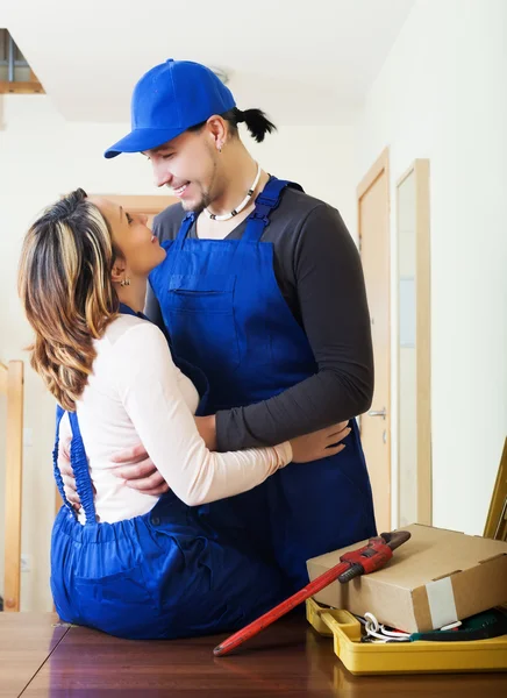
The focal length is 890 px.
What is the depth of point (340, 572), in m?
1.312
